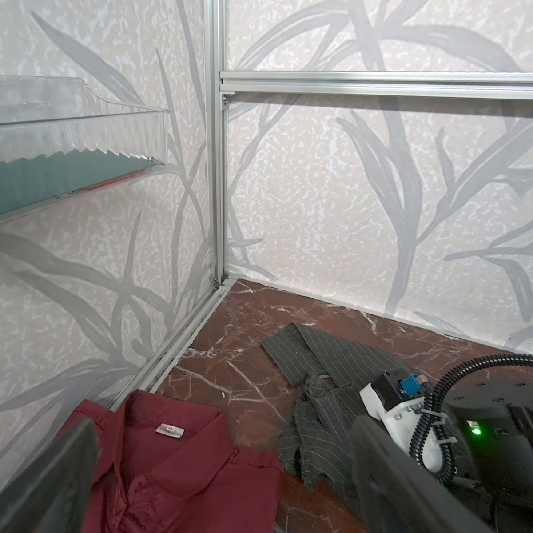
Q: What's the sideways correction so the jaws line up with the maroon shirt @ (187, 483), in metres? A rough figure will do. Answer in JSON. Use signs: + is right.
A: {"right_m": -0.04}
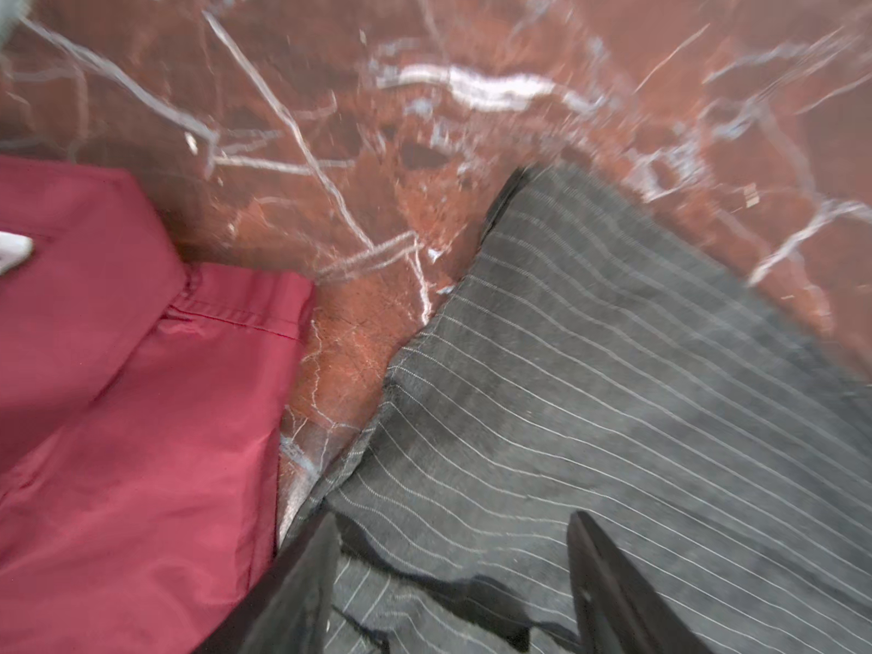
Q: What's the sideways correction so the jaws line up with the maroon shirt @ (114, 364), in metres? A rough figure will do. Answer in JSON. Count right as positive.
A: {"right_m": -0.15}
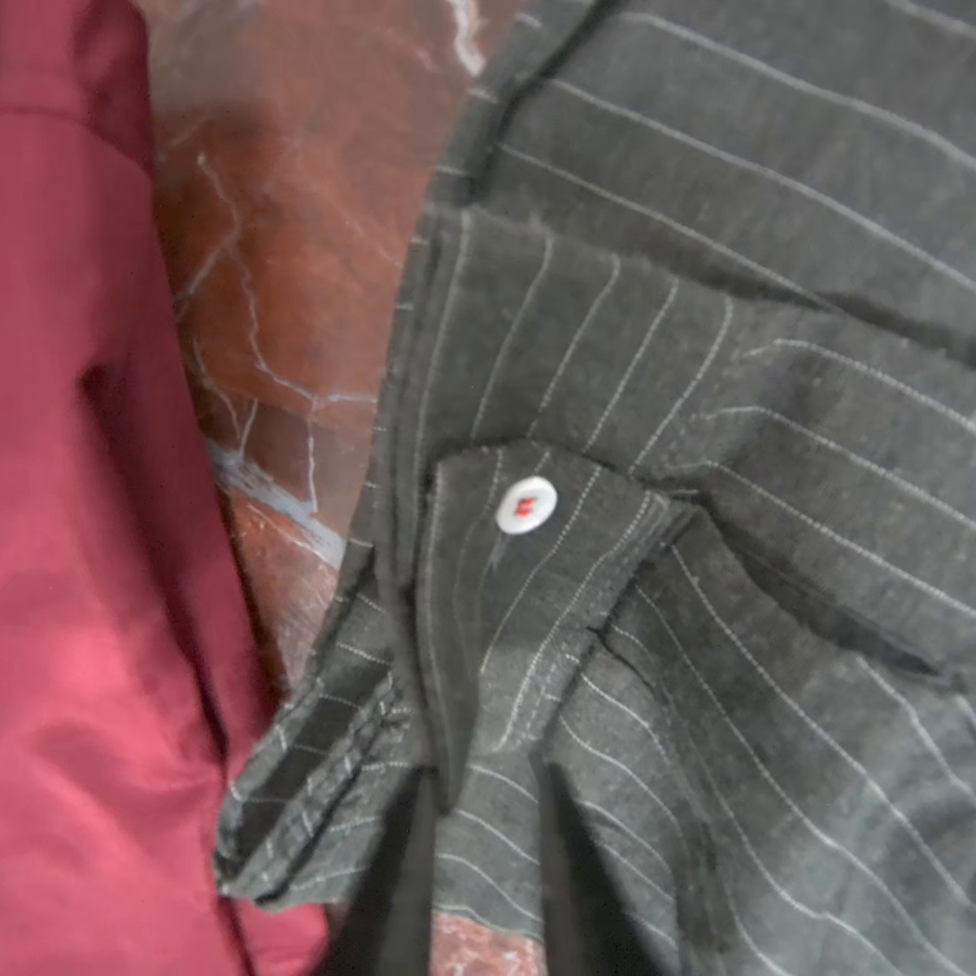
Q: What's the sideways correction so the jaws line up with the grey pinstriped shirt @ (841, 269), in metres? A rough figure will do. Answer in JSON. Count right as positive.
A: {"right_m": 0.07}
